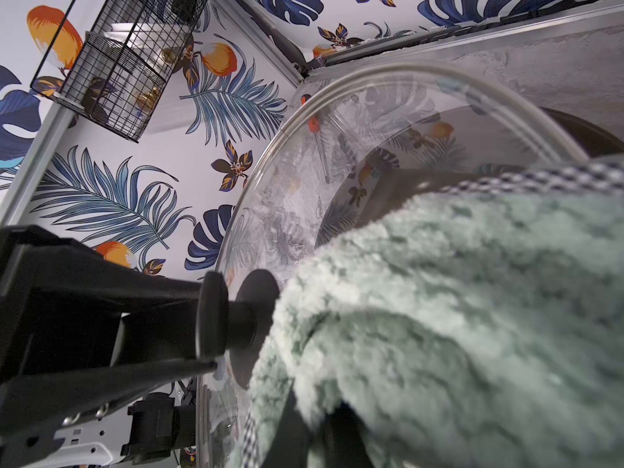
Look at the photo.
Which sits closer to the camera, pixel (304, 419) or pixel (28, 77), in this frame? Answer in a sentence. The closer one is pixel (304, 419).
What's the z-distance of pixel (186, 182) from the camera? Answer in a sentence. The depth is 67.4 cm.
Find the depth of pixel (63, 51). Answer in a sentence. I'd estimate 48.4 cm.
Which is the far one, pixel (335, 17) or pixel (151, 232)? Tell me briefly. Pixel (151, 232), by depth.
